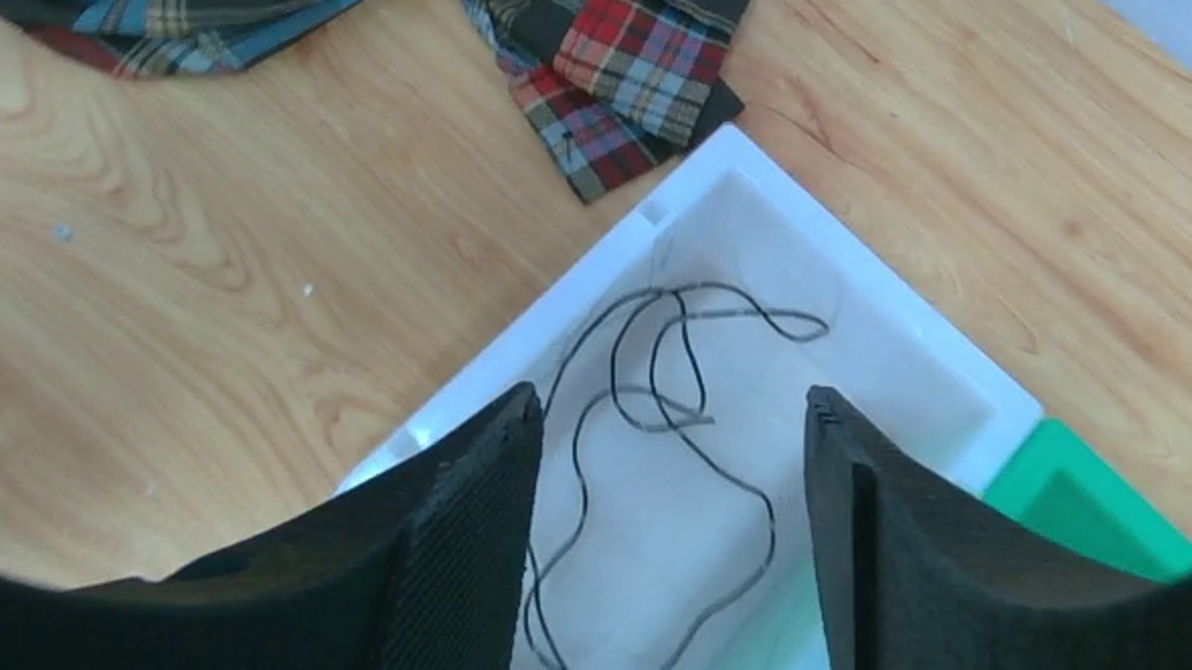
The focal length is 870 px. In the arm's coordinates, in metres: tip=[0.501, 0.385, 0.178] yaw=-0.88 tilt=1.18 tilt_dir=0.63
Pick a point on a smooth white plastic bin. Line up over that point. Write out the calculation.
Smooth white plastic bin: pixel (727, 225)
Going straight down, the gripper lands at: (630, 488)
Offset right in the image ≈ 0.025 m
Offset up in the image ≈ 0.076 m
Image right, in the arm's axes = (cos(yaw), sin(yaw)) = (cos(-0.88), sin(-0.88)) = (0.637, -0.771)
Image up, in the arm's axes = (-sin(yaw), cos(yaw)) = (0.771, 0.637)
Move = offset right × image right + offset up × image up = 0.025 × (0.637, -0.771) + 0.076 × (0.771, 0.637) = (0.075, 0.029) m
Target = tip + move = (0.501, 0.385) + (0.075, 0.029) = (0.576, 0.414) m
Distance to move = √(0.075² + 0.029²) = 0.080 m
Lined up before moving (within 0.02 m)? 0.080 ≥ 0.02, so no
